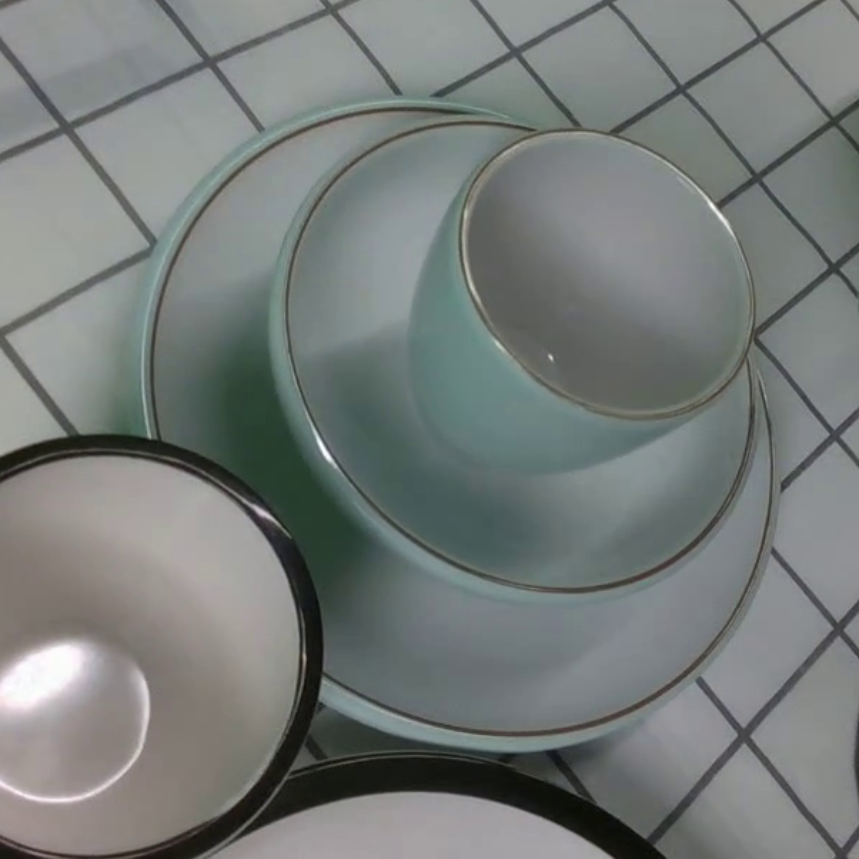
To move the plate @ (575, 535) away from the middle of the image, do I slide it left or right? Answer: right
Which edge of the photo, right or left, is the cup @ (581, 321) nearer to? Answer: right
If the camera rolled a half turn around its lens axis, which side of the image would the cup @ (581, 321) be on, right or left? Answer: left
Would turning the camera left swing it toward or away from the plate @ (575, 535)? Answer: away from
